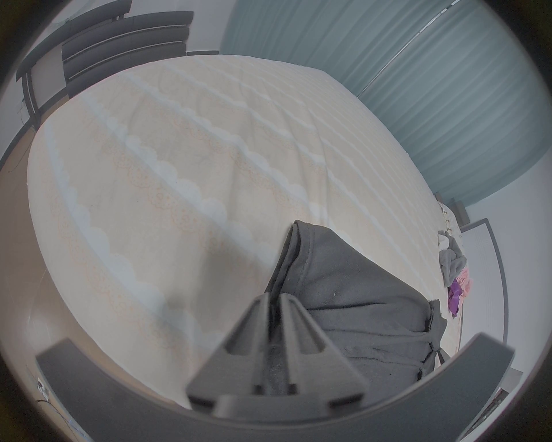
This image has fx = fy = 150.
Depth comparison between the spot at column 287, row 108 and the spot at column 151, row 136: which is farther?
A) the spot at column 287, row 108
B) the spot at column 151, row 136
A)
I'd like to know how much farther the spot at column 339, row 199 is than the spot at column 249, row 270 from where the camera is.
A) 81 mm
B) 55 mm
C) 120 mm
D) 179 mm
A)
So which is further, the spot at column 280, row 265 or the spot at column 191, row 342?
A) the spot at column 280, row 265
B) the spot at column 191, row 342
A)
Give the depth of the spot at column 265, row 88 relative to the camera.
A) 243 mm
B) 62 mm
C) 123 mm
A)
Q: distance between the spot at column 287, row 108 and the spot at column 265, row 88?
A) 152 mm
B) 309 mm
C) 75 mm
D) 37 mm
C)
